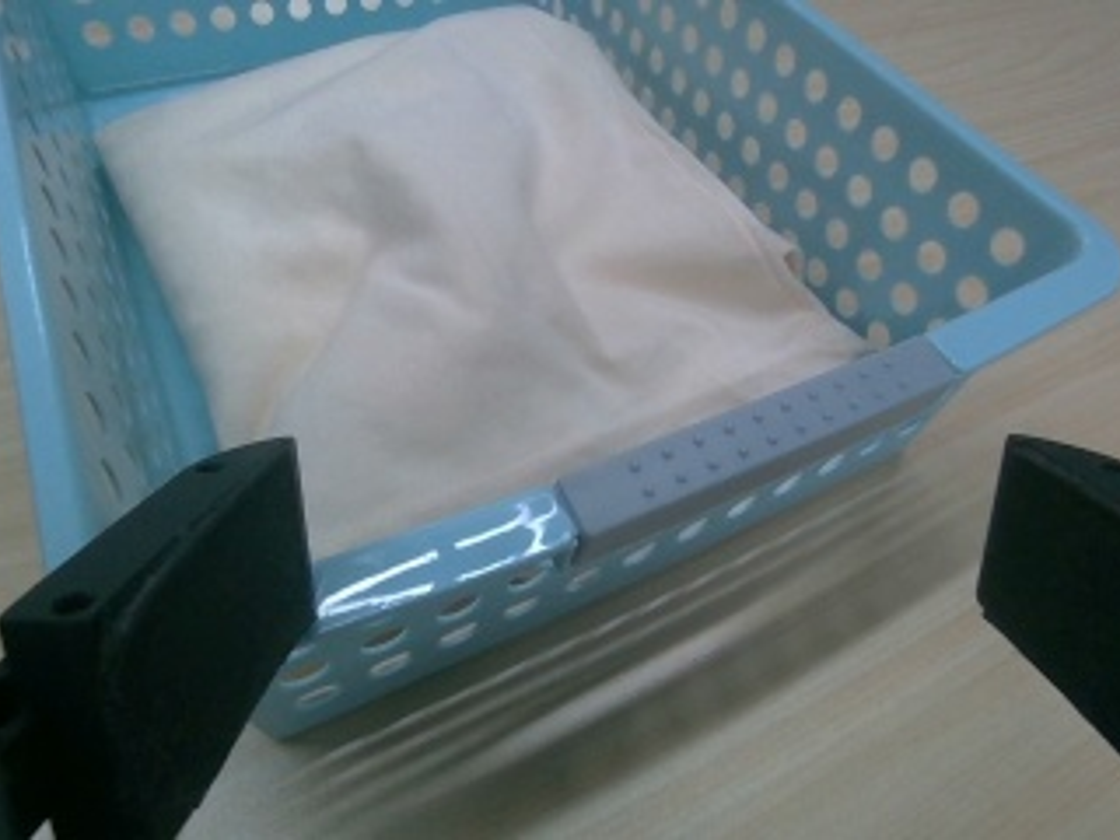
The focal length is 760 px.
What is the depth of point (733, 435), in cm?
12.4
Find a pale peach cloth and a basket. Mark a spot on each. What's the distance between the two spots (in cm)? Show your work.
Pale peach cloth: at (460, 285), depth ≈ 19.3 cm
Basket: at (950, 211), depth ≈ 19.7 cm
Gap across the image ≈ 12.8 cm
Depth gap = 19.7 − 19.3 = 0.4 cm
Distance = √(gap across the image² + depth gap²) = √(12.8² + 0.4²) = 12.8 cm
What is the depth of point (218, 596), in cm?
7.2
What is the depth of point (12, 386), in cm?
21.3
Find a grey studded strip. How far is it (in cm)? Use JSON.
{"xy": [754, 442], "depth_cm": 12.4}
